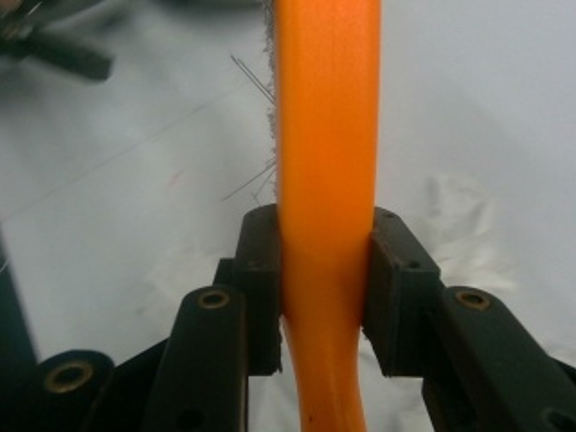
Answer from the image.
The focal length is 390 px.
Input: Is pixel (76, 198) at a shallower depth than pixel (427, 231)?
Output: No
Input: What depth does the camera see pixel (332, 306) at? Use m.
Output: 0.092 m
Input: what depth is pixel (549, 243) at
Use m.
Output: 0.214 m
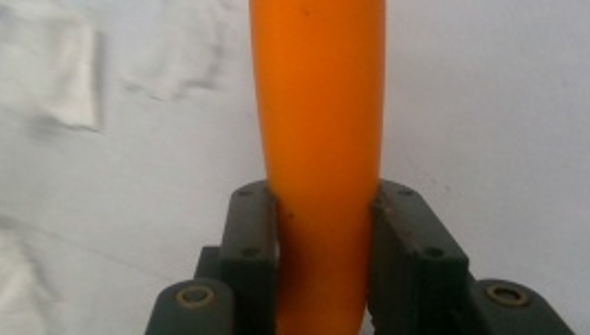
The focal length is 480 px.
Input: Is pixel (62, 113) at a shallower depth than pixel (443, 272)?
Output: No
Input: What depth does the camera see pixel (445, 241) at? Use m.
Output: 0.079 m
Input: what depth is pixel (401, 223) at
Use m.
Output: 0.085 m
